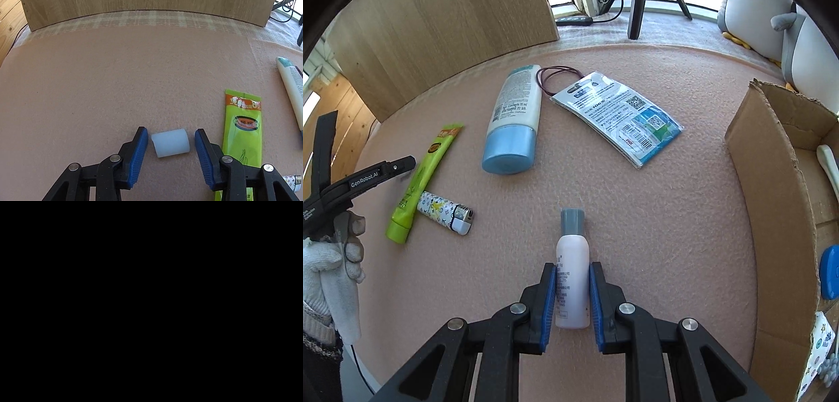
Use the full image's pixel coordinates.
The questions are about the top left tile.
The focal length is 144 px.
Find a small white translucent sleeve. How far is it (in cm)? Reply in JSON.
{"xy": [170, 143], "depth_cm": 11.4}
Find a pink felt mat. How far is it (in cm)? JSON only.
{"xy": [100, 86], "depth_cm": 14.6}
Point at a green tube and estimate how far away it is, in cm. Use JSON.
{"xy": [244, 132], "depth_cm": 12.0}
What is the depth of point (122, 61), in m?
0.16
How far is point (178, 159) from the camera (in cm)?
11.8
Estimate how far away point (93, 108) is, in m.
0.13
